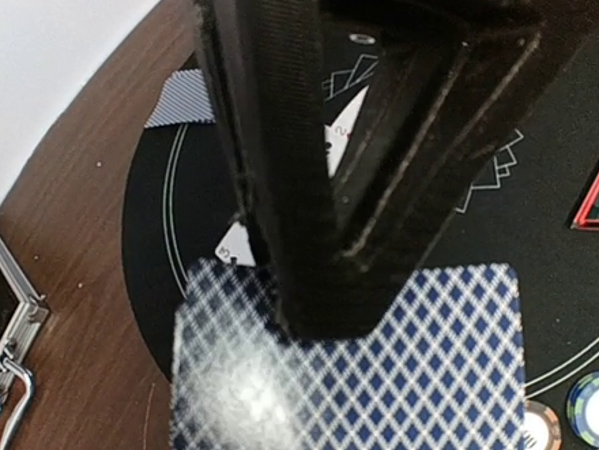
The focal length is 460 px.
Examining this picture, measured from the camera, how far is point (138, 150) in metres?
0.402

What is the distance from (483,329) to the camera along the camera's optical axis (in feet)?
0.243

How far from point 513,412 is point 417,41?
73 millimetres

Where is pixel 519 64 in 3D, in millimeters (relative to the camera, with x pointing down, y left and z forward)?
(-24, -32, 60)

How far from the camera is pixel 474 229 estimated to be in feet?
0.862

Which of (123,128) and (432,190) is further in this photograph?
(123,128)

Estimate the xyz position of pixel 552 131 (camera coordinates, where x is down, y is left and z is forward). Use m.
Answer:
(-0.065, -0.166, 0.269)

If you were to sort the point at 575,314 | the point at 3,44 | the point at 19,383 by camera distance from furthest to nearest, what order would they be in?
1. the point at 3,44
2. the point at 19,383
3. the point at 575,314

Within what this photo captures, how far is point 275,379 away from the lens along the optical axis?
0.074 m

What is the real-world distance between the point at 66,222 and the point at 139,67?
18.5 centimetres

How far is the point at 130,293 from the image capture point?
1.113 feet

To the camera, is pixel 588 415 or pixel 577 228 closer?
pixel 588 415

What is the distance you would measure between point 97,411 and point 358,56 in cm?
34.6

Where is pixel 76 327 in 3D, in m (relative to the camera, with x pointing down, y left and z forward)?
(0.082, 0.189, 0.350)

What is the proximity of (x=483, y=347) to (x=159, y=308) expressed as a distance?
287mm

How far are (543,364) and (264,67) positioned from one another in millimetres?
233

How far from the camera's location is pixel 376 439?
69 millimetres

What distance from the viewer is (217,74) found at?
0.084 meters

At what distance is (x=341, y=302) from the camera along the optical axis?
71mm

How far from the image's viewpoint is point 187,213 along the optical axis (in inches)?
13.73

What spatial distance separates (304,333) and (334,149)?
0.846ft

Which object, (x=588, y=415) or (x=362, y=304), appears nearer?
(x=362, y=304)

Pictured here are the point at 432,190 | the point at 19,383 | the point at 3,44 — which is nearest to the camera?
the point at 432,190
